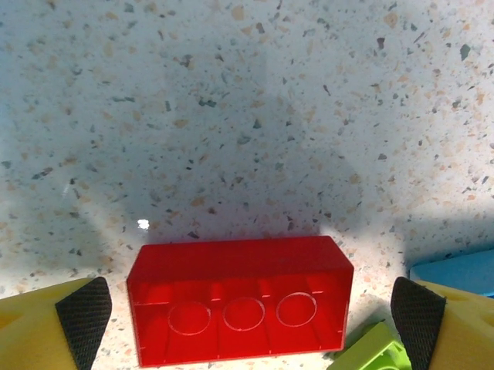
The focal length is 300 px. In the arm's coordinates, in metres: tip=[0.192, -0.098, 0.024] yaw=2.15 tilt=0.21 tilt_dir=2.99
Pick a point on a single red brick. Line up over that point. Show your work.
Single red brick: at (239, 308)
Where the gripper would land: (251, 294)
Offset right in the image: about -0.004 m
Offset up in the image: about 0.000 m
Image right, in the arm's axes = (cos(yaw), sin(yaw)) = (cos(2.15), sin(2.15)) = (-0.547, 0.837)
Image up, in the arm's axes = (-sin(yaw), cos(yaw)) = (-0.837, -0.547)
Move = offset right * image right + offset up * image up = -0.004 * (-0.547, 0.837) + 0.000 * (-0.837, -0.547) = (0.002, -0.003) m
Target = tip + move = (0.192, -0.098) + (0.002, -0.003) = (0.194, -0.101) m
Length of the move = sqrt(0.002^2 + (-0.003)^2) = 0.004 m
Already lined up (within 0.02 m)? 0.004 < 0.02, so yes
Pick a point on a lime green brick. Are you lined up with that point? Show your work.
Lime green brick: at (374, 351)
Where the gripper would land: (251, 294)
Offset right in the image: about 0.047 m
Offset up in the image: about -0.033 m
Image right, in the arm's axes = (cos(yaw), sin(yaw)) = (cos(2.15), sin(2.15)) = (-0.547, 0.837)
Image up, in the arm's axes = (-sin(yaw), cos(yaw)) = (-0.837, -0.547)
Move = offset right * image right + offset up * image up = 0.047 * (-0.547, 0.837) + (-0.033) * (-0.837, -0.547) = (0.002, 0.057) m
Target = tip + move = (0.192, -0.098) + (0.002, 0.057) = (0.194, -0.041) m
Length of the move = sqrt(0.002^2 + 0.057^2) = 0.057 m
Lined up (within 0.02 m)? 0.057 >= 0.02, so no
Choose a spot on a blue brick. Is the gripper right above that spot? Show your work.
Blue brick: at (455, 271)
Where the gripper would land: (251, 294)
Offset right in the image: about 0.074 m
Offset up in the image: about 0.000 m
Image right, in the arm's axes = (cos(yaw), sin(yaw)) = (cos(2.15), sin(2.15)) = (-0.547, 0.837)
Image up, in the arm's axes = (-sin(yaw), cos(yaw)) = (-0.837, -0.547)
Move = offset right * image right + offset up * image up = 0.074 * (-0.547, 0.837) + 0.000 * (-0.837, -0.547) = (-0.040, 0.062) m
Target = tip + move = (0.192, -0.098) + (-0.040, 0.062) = (0.152, -0.036) m
Length of the move = sqrt((-0.040)^2 + 0.062^2) = 0.074 m
Lined up (within 0.02 m)? 0.074 >= 0.02, so no
